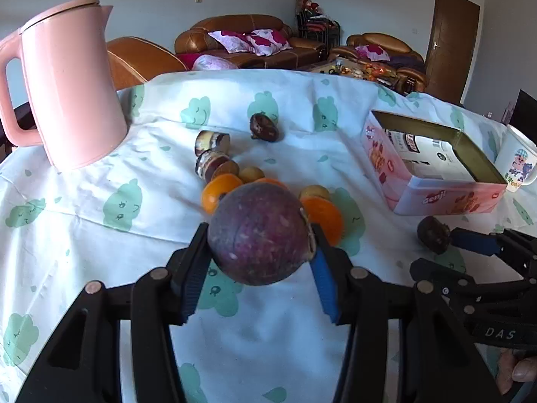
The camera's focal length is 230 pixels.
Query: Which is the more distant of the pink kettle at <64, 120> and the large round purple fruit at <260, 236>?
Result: the pink kettle
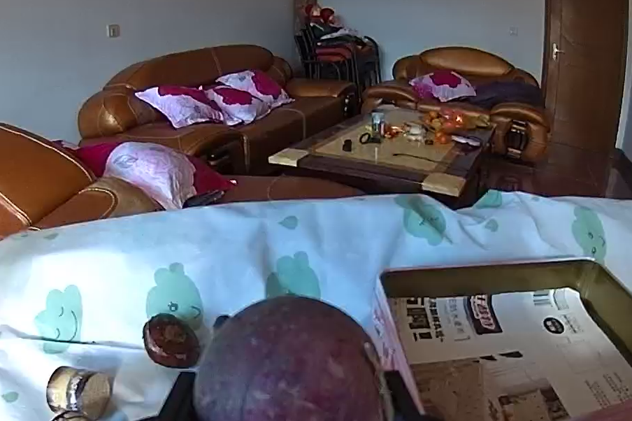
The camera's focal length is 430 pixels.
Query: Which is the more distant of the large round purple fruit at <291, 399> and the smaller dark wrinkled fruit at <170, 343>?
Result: the smaller dark wrinkled fruit
